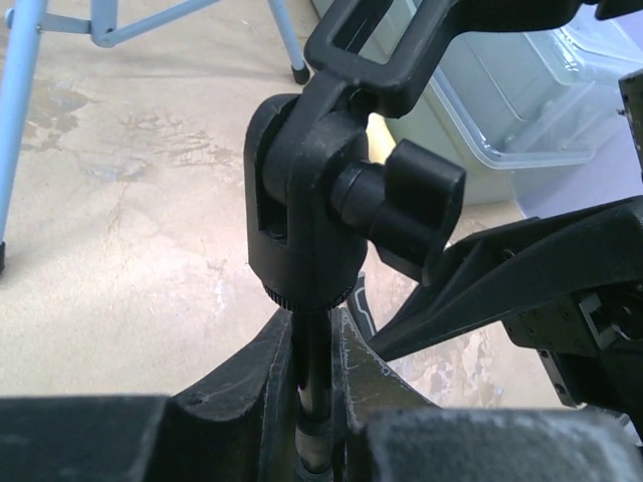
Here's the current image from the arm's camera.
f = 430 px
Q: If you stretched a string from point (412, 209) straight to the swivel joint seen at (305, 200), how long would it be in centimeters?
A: I'd say 1.7 cm.
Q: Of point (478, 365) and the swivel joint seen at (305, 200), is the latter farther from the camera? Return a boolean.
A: false
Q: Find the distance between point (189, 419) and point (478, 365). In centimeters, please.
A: 42.9 cm or so.
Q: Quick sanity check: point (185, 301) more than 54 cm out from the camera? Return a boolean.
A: false
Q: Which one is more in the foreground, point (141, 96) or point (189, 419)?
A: Point (189, 419) is closest.
